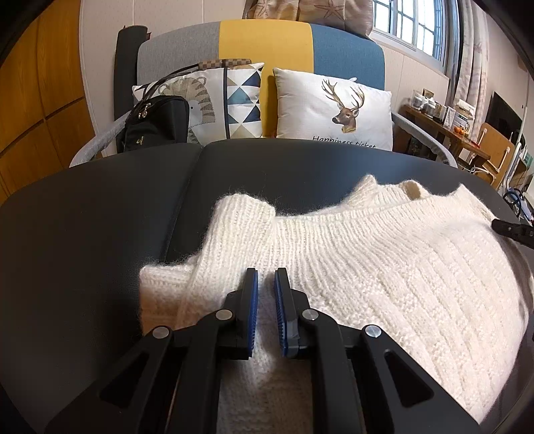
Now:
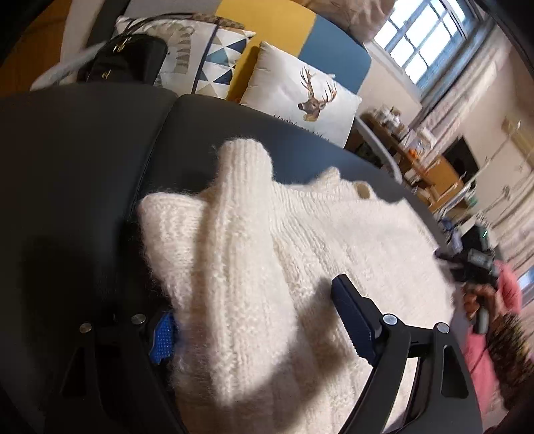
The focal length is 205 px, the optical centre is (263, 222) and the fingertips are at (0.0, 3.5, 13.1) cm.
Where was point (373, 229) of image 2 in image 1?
[424, 234]
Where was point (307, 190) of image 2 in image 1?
[338, 210]
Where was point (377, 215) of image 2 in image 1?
[430, 214]
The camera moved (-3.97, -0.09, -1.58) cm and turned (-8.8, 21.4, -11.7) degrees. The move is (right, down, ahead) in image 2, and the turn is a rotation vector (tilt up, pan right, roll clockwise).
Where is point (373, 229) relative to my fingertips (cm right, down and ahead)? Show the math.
Same point in image 1: (424, 234)
Lens distortion: too large to triangulate
Estimated depth ≈ 20.7 cm
Right of the camera ≈ 12.5 cm
Down from the camera ≈ 0.8 cm
Offset = (right, down, depth) − fingertips = (12.5, 0.8, 20.7) − (0.0, 3.5, 13.1) = (12.5, -2.7, 7.6) cm
Between the fingers? no
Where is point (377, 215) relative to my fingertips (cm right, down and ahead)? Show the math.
Same point in image 1: (430, 214)
Lens distortion: too large to triangulate
Estimated depth ≈ 23.5 cm
Right of the camera ≈ 14.7 cm
Down from the camera ≈ -0.9 cm
Offset = (right, down, depth) − fingertips = (14.7, -0.9, 23.5) − (0.0, 3.5, 13.1) = (14.7, -4.4, 10.4) cm
Between the fingers? no
